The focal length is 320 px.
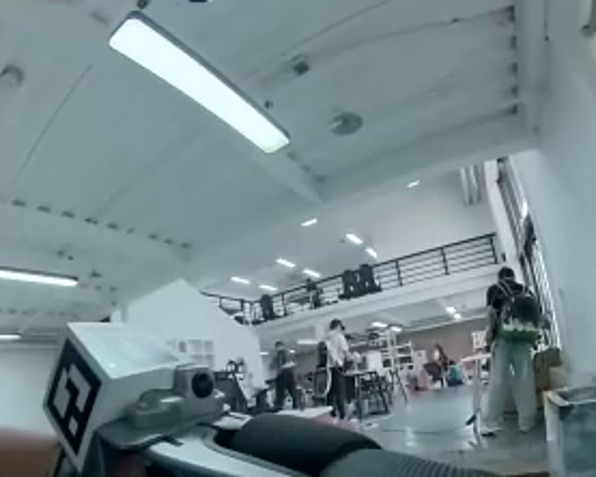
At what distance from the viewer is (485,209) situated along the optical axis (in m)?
5.782

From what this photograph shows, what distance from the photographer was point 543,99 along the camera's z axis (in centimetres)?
224.3

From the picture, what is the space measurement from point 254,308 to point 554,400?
529.6 centimetres

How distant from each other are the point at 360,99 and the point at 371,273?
11.181 feet

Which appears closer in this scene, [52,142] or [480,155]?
[52,142]

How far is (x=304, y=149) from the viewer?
10.119 feet

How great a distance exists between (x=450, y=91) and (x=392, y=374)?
3976 millimetres

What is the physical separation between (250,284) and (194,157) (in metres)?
3.308

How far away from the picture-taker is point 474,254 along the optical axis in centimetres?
545.1

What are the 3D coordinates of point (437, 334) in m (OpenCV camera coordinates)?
(2.431, 1.554, 5.130)

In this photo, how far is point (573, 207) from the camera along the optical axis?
213.6cm

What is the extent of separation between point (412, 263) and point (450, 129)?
3.093 m

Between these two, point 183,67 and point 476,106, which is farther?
point 476,106

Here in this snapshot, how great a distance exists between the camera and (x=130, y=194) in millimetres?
3240

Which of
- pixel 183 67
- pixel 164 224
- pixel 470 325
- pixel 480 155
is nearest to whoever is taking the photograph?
pixel 183 67

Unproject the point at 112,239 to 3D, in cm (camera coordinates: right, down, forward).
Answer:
(-225.1, -8.7, 380.8)

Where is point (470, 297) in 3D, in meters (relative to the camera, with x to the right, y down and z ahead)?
(2.997, 0.896, 5.178)

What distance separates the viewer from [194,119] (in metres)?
2.593

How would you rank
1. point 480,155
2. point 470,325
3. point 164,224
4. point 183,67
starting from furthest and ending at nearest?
1. point 470,325
2. point 164,224
3. point 480,155
4. point 183,67

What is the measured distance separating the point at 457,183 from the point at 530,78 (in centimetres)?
392.2

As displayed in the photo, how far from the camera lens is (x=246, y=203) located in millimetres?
3827

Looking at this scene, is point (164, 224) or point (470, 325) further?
point (470, 325)

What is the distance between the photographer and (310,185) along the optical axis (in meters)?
3.423
